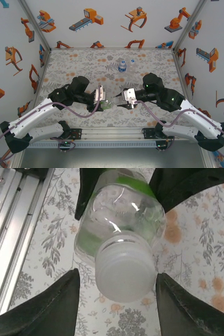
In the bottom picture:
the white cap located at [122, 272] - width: 0.03 m
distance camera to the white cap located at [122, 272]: 0.14 m
